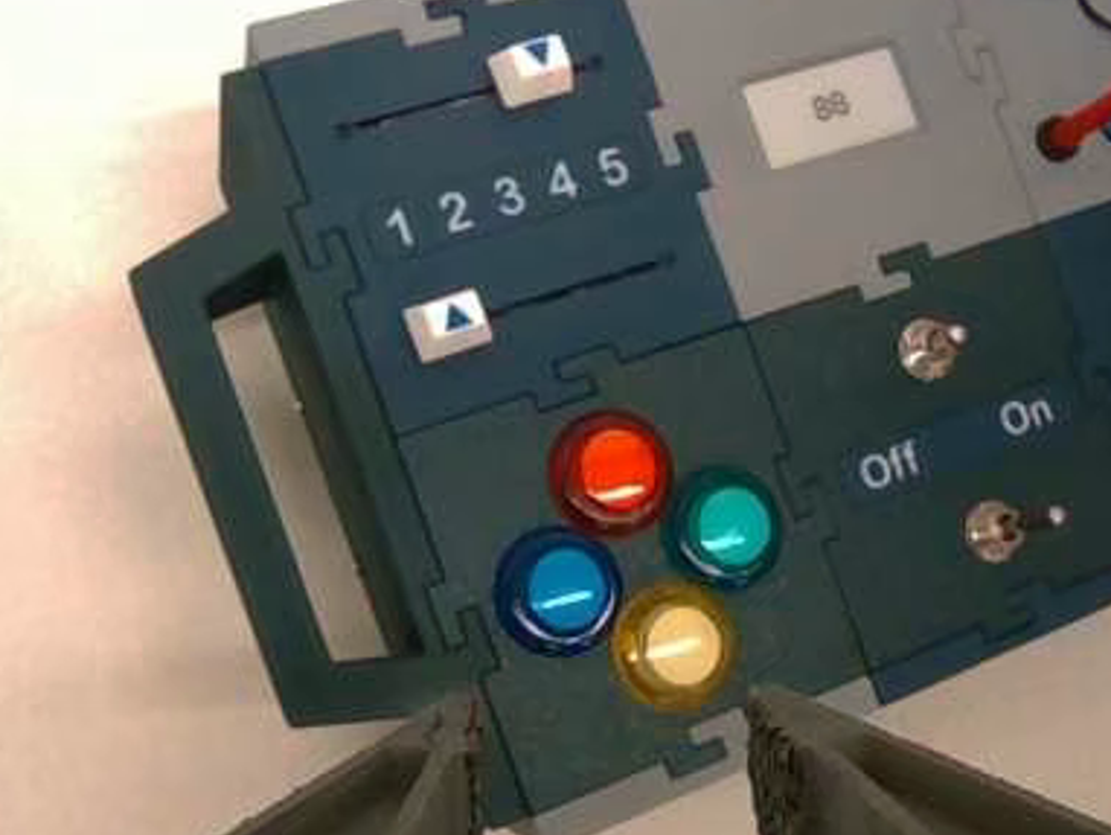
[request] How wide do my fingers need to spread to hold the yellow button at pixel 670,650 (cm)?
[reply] roughly 3cm
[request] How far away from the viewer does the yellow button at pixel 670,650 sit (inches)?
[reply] The camera is 13in from the yellow button at pixel 670,650.
